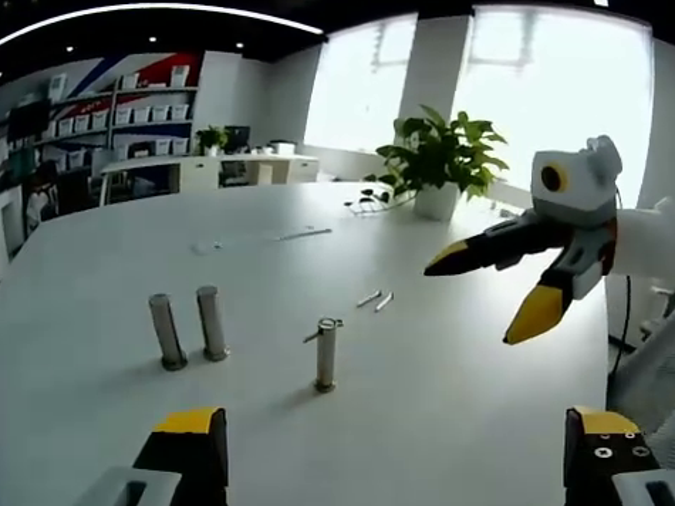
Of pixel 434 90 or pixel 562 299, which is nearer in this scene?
pixel 562 299

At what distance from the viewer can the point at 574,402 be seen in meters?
0.20

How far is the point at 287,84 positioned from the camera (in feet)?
14.80

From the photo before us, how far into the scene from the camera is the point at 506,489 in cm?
13.2

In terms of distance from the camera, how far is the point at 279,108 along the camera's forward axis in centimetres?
472.4

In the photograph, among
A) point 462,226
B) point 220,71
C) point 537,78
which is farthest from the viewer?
point 220,71

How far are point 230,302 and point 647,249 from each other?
446mm

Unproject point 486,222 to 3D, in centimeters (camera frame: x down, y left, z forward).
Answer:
(-12.4, -55.0, 102.0)

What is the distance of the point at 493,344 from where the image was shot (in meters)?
0.30

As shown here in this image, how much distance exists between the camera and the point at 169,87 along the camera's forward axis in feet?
12.75

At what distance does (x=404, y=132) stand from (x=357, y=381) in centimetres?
83.2

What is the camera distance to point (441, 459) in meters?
0.16

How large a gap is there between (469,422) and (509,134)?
8.634 ft

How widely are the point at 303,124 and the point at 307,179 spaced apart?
142.9 cm

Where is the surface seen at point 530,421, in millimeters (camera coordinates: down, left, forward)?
(145, -163, 190)

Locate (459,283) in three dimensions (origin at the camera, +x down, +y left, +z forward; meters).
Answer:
(0.048, -0.199, 0.460)

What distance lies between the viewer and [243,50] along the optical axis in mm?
4500

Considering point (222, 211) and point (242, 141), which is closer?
point (222, 211)

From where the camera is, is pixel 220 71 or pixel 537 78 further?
pixel 220 71

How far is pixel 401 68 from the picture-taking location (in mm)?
2923

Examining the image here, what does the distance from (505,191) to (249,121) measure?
4666mm

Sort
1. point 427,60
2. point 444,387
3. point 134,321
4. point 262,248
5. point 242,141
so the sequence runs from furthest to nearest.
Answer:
point 242,141 > point 427,60 > point 262,248 > point 134,321 > point 444,387

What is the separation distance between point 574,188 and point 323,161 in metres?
4.09
